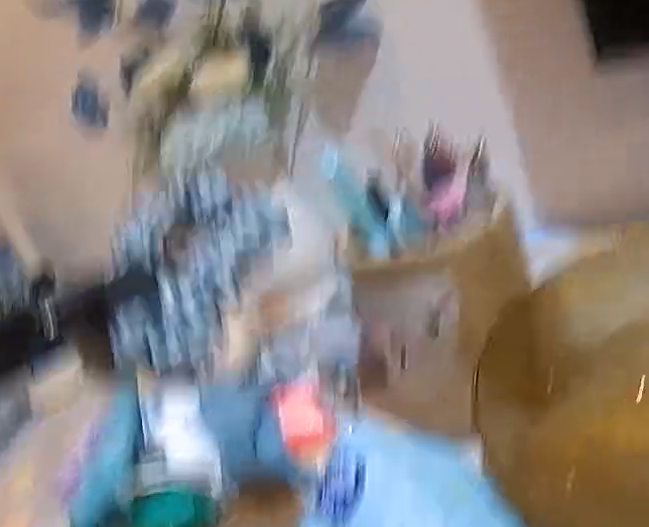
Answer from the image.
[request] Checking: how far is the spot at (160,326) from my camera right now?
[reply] It's about 18.9 cm away.
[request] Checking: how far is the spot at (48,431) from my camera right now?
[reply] It's about 61.8 cm away.
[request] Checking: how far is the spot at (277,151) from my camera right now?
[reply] It's about 63.8 cm away.
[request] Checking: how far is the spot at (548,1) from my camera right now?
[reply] It's about 47.0 cm away.
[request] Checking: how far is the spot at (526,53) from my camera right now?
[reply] It's about 50.0 cm away.
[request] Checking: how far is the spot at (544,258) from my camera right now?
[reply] It's about 48.9 cm away.
